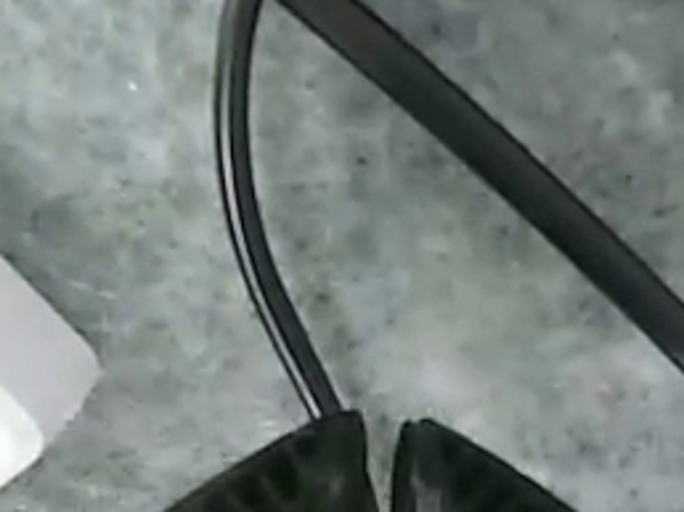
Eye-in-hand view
Q1. depth from camera for the spot at (x=157, y=486)
Answer in m. Digits only.
A1. 0.151

Q2. Depth estimate for the spot at (x=139, y=494), please. Answer in m. Digits only.
A2. 0.152

Q3. How far apart are the spot at (x=157, y=486) and the spot at (x=467, y=19) in real space, point to point in m? Digits only.
A3. 0.069

Q4. Find the depth of the spot at (x=96, y=242). Answer in m. Digits only.
A4. 0.141

Q5. Tell me whether the spot at (x=467, y=19) is closer to the camera than the spot at (x=208, y=420).
A5. Yes.

Q6. So how far is the spot at (x=70, y=282) from the spot at (x=406, y=332) in m? Digits only.
A6. 0.040

